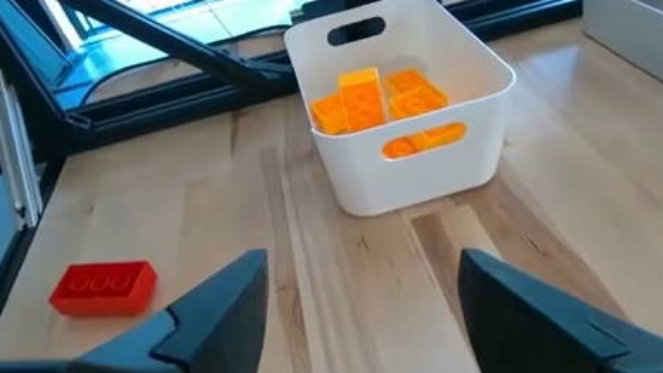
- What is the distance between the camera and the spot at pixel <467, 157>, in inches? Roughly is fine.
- 13 in
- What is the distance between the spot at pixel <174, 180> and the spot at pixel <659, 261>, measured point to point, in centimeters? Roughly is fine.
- 37 cm
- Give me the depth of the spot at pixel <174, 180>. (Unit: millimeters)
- 422 mm
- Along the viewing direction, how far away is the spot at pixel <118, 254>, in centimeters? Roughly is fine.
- 36 cm
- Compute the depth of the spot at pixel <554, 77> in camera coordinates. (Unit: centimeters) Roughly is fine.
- 43 cm
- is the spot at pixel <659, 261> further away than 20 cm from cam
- Yes
